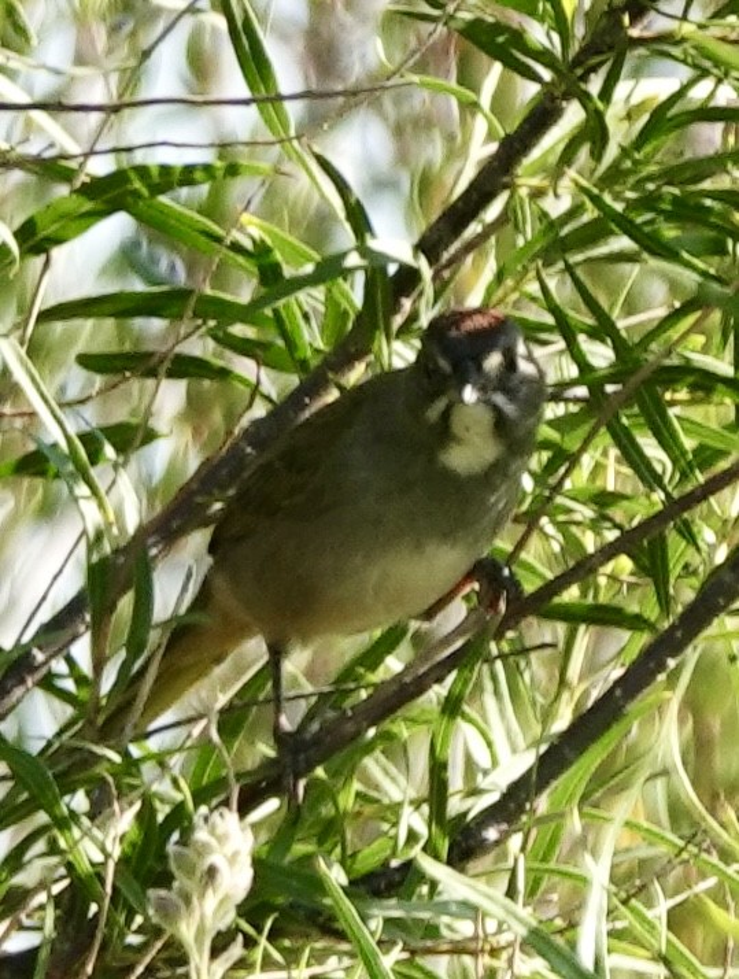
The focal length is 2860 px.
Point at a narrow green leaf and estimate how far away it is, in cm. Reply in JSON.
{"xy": [117, 198], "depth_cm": 66.4}
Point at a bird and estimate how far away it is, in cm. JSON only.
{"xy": [366, 506], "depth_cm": 79.0}
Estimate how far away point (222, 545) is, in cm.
83.7
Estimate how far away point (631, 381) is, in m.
0.62
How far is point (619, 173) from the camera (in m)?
0.66
